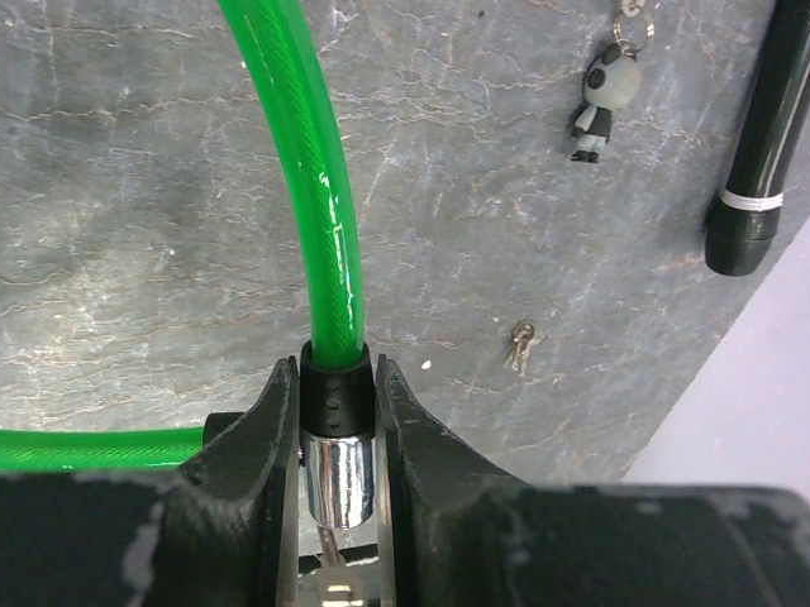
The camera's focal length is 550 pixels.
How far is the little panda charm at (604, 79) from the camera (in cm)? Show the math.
Actual size ≈ 2.7 cm
Edges: (587, 70), (634, 95)
Size in the image = √((634 - 587)² + (95 - 70)²) = 53 px
Depth = focal length × actual size / size in the image = 550 × 2.7 / 53 = 28.0 cm
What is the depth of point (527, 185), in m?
0.293
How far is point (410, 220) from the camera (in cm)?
25.9
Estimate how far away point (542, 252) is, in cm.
33.1
